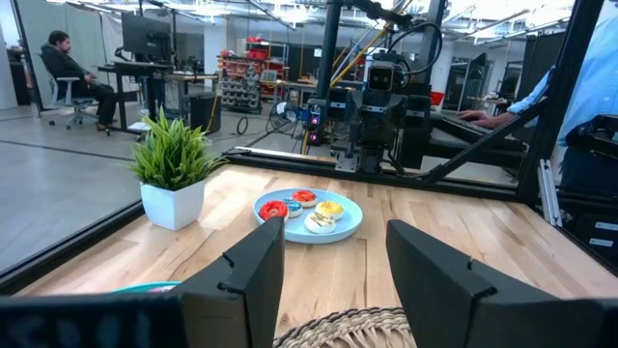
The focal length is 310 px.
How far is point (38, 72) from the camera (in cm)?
369.1
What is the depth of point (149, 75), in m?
3.671
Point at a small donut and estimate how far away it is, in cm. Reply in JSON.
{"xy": [273, 208], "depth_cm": 58.5}
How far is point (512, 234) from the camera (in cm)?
61.3
